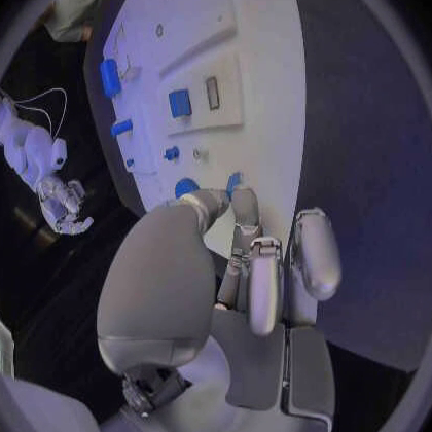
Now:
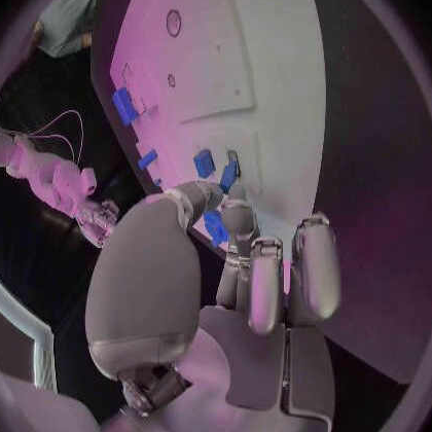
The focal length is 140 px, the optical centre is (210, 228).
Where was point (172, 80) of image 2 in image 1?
[160, 30]
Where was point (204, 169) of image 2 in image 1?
[178, 107]
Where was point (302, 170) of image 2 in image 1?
[289, 81]
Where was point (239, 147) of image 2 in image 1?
[219, 72]
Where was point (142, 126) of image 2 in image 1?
[122, 99]
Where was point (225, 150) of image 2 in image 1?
[204, 80]
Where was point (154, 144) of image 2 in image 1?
[131, 113]
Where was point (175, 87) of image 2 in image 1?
[162, 36]
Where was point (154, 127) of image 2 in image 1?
[134, 93]
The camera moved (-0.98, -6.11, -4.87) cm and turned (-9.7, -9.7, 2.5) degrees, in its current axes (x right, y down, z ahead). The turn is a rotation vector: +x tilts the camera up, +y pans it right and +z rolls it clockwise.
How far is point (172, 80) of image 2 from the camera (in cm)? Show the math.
In image 1: (160, 30)
Lens distortion: too large to triangulate
Estimated depth ≈ 11.4 cm
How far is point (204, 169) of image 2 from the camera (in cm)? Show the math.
In image 1: (178, 107)
Lens distortion: too large to triangulate
Estimated depth ≈ 14.7 cm
